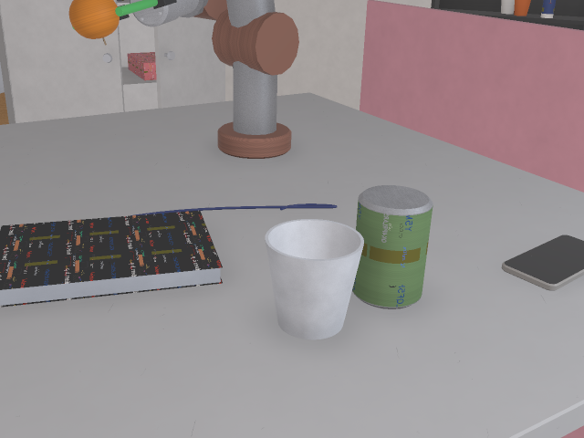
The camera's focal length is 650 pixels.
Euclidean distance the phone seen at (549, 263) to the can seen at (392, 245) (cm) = 23.5
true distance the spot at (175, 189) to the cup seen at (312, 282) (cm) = 44.0
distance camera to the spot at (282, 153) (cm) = 112.0
